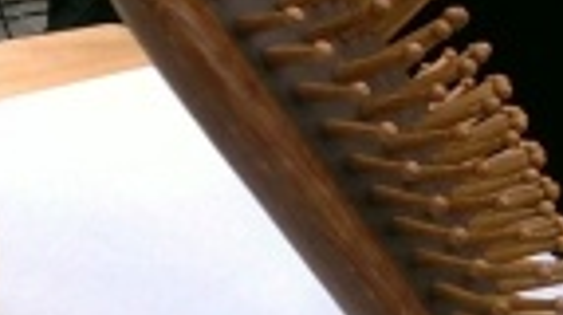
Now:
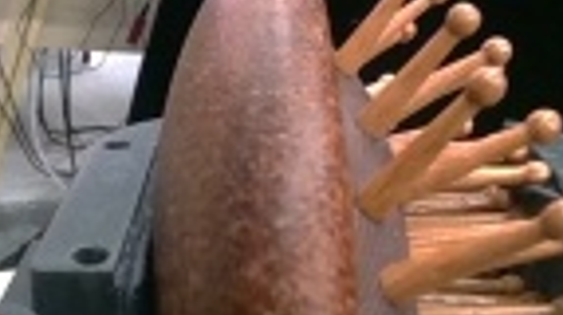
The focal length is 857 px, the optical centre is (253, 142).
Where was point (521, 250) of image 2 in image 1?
moved
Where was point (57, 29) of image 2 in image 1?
out of view
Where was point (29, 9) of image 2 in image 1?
out of view
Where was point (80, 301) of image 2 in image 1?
on the gripper
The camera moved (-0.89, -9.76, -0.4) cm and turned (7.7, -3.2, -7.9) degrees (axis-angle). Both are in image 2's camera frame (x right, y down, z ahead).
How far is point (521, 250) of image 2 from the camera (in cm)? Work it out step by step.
In image 1: it moved, so can't triangulate
Depth ≈ 8.7 cm
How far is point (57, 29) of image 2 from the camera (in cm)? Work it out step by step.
In image 1: out of view, so can't triangulate
Depth ≈ 168.1 cm
